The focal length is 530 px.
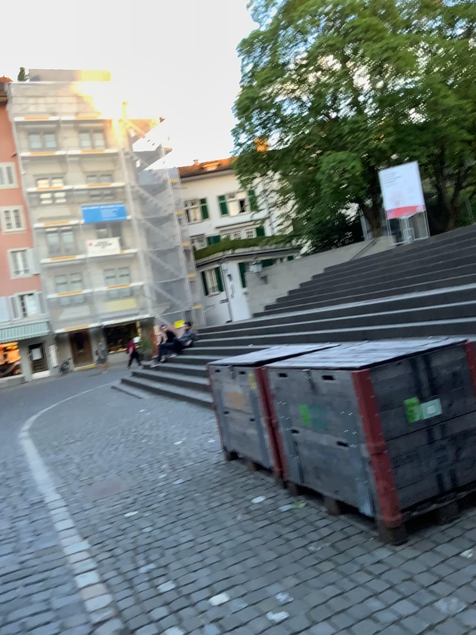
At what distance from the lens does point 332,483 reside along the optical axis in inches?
131

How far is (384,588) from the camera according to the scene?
7.78 ft

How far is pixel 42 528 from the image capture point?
4023mm

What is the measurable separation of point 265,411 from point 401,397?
4.59 feet

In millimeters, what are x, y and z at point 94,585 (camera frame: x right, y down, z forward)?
(-802, 1545, 2961)

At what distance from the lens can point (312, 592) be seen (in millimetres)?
2447

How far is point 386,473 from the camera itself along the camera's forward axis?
278 centimetres

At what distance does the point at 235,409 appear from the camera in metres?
4.64

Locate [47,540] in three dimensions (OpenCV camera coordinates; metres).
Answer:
(-1.35, 1.64, 3.75)

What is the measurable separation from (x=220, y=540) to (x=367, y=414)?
4.02ft

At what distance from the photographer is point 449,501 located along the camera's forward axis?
9.69ft

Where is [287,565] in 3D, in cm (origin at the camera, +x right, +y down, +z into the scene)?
(26, 133, 274)

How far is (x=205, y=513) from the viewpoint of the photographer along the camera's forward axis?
12.2ft

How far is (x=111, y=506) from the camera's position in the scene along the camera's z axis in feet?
14.0

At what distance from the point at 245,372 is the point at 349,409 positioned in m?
1.50
